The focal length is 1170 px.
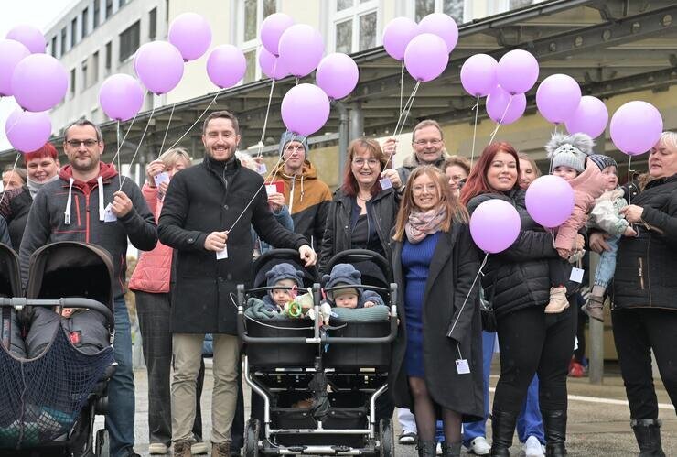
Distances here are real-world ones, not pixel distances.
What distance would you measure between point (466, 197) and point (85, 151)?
7.62ft

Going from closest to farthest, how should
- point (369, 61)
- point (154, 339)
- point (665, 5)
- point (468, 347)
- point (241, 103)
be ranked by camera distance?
point (468, 347), point (154, 339), point (665, 5), point (369, 61), point (241, 103)

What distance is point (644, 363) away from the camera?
711cm

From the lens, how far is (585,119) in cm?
782

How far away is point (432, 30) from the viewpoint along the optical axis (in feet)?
28.5

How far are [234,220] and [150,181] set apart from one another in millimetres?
1426

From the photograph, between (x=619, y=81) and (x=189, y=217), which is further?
(x=619, y=81)

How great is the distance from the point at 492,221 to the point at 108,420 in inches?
95.7

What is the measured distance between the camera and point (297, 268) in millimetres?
6875

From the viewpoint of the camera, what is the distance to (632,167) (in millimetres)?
14414

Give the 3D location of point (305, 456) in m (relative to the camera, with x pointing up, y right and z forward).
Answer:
(-1.45, -0.21, 7.44)

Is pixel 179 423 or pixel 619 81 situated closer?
pixel 179 423

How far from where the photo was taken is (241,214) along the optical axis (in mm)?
7027

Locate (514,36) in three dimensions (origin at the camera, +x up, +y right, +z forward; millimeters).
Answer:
(1818, 1666, 11062)

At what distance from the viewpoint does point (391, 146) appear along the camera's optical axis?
25.2ft

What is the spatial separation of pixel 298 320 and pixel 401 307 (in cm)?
65

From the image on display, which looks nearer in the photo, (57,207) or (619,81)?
(57,207)

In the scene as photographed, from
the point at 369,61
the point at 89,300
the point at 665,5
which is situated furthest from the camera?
the point at 369,61

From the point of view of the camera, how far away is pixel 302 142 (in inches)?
321

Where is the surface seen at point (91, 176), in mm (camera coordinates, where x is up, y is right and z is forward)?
(302, -1429, 6777)

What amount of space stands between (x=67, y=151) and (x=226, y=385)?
166cm

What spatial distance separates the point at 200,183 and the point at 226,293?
0.68 m

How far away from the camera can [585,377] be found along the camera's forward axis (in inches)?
571
